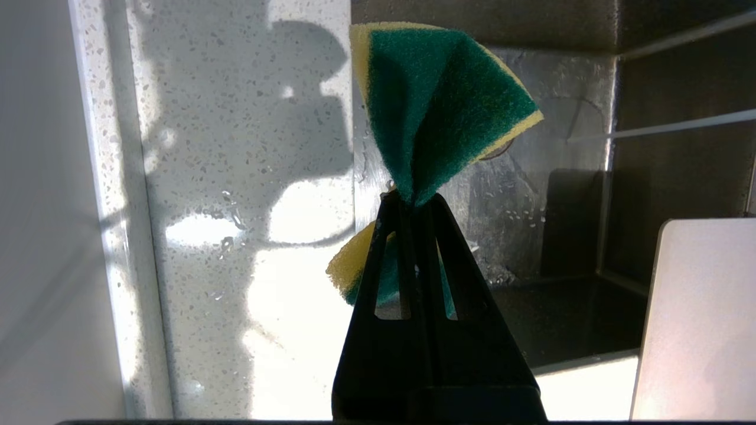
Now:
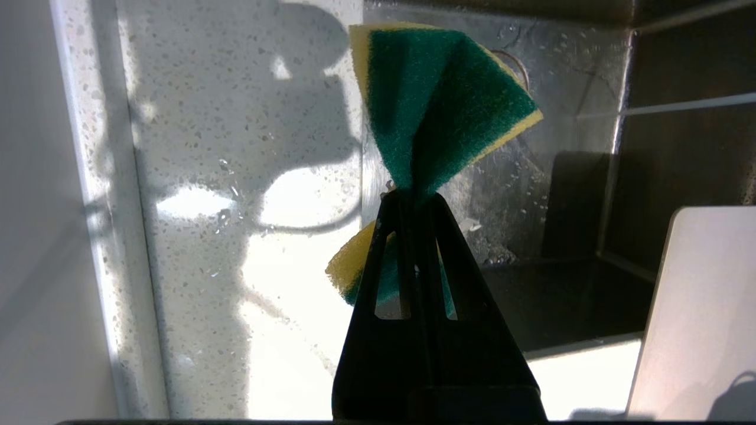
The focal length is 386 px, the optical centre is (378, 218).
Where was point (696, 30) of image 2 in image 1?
[675, 56]
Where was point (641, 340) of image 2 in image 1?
[638, 356]
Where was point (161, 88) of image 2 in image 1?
[170, 130]
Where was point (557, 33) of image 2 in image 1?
[544, 62]
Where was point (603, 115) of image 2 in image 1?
[594, 138]
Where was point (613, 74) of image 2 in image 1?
[601, 99]
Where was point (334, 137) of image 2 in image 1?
[328, 167]
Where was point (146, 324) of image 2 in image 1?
[155, 345]
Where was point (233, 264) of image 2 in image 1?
[235, 287]
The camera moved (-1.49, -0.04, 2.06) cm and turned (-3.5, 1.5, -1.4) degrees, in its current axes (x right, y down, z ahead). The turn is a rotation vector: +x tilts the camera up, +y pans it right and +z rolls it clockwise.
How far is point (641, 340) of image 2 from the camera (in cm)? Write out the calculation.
Same point in image 1: (638, 356)
Lens distortion: small
Corrected for the turn = (638, 356) rotated by (3.5, -1.5, 1.4) degrees = (616, 334)
Disparity in x = 616 - 641 = -25 px
Pixels from centre = 616 - 378 = 238 px
Depth = (focal length × move right - pixels from centre × move ahead) / disparity = (386 × (-1.49) - 238 × 2.06) / (-25) = (-575.14 - 490.28) / (-25) = -1065.42 / (-25) = 42.6 cm
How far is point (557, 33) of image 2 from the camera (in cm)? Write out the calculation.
Same point in image 1: (544, 62)
Lens distortion: small
Corrected for the turn = (544, 62) rotated by (3.5, -1.5, 1.4) degrees = (540, 40)
Disparity in x = 540 - 557 = -17 px
Pixels from centre = 540 - 378 = 162 px
Depth = (focal length × move right - pixels from centre × move ahead) / disparity = (386 × (-1.49) - 162 × 2.06) / (-17) = (-575.14 - 333.72) / (-17) = -908.86 / (-17) = 53.5 cm
